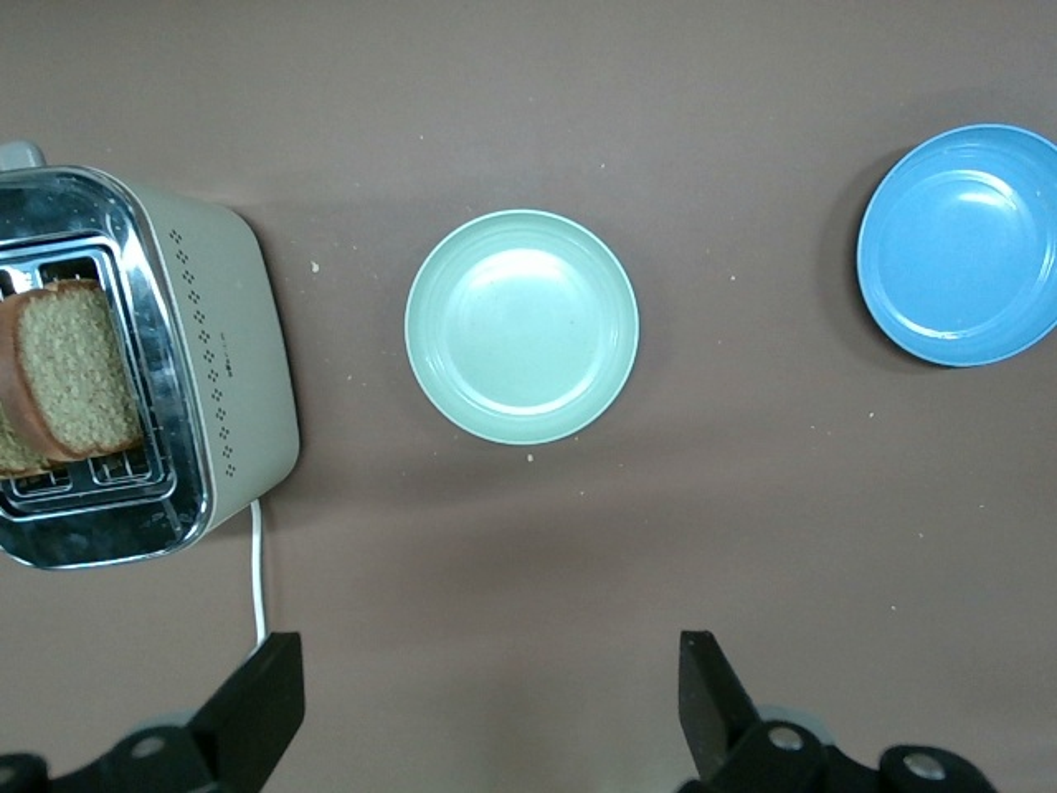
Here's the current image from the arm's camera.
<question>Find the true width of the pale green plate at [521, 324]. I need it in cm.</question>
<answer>~19.9 centimeters</answer>
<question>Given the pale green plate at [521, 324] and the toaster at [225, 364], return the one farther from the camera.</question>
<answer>the pale green plate</answer>
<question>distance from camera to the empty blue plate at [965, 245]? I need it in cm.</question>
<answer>~54.1 centimeters</answer>
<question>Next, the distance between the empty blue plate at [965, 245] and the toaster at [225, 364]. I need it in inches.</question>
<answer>~23.7 inches</answer>
